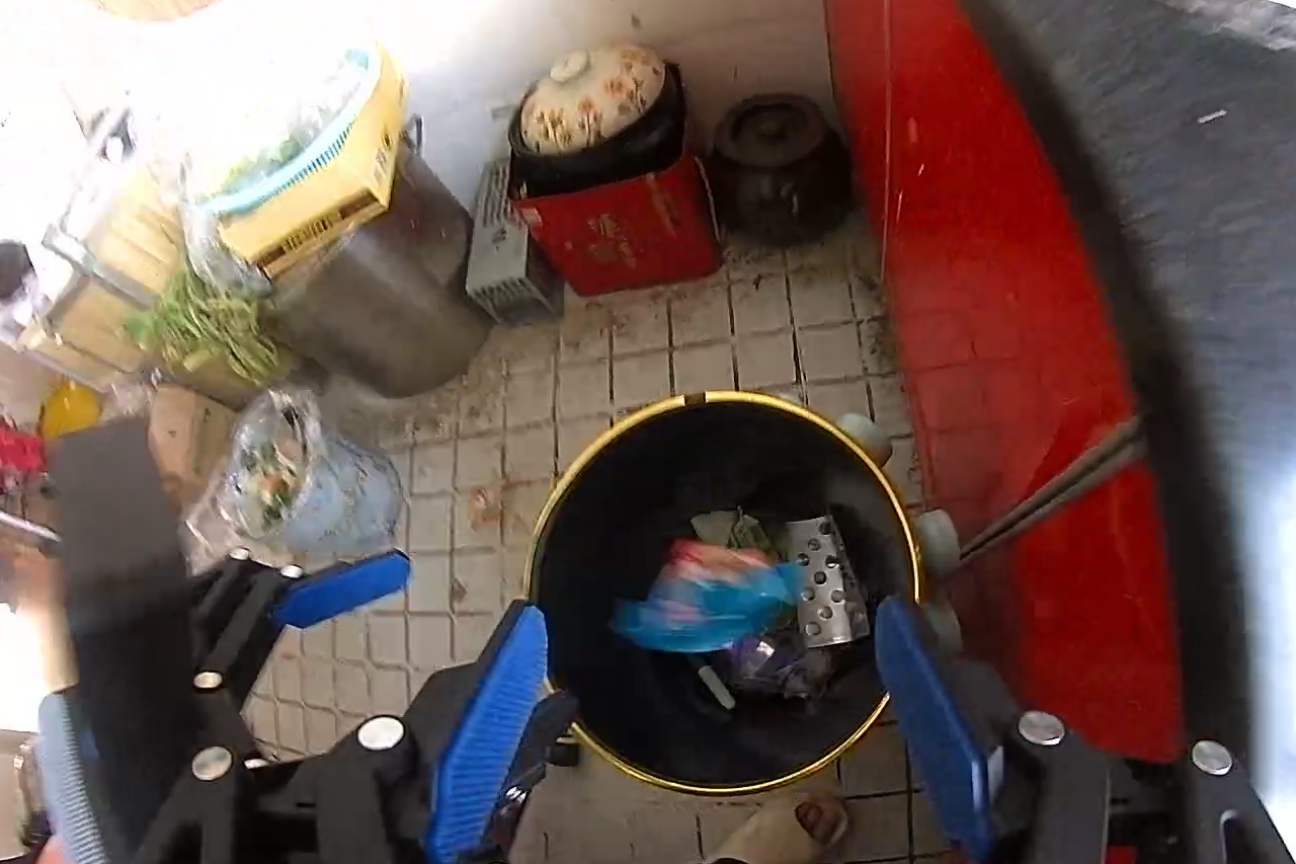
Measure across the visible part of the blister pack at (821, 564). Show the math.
True span ≈ 12.0 cm
Edge pixels: (813, 518), (836, 645)
Span in the image = sqrt((836 - 813)^2 + (645 - 518)^2) = 129 px
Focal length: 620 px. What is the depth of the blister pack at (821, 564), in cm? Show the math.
Depth = focal length * true span / span in the image = 620 * 12.0 / 129 = 57.7 cm
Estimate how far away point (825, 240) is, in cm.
98.7
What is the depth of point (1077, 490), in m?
0.23
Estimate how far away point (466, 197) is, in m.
1.04
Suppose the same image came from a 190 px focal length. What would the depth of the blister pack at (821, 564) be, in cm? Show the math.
Depth = focal length * true span / span in the image = 190 * 12.0 / 129 = 17.7 cm
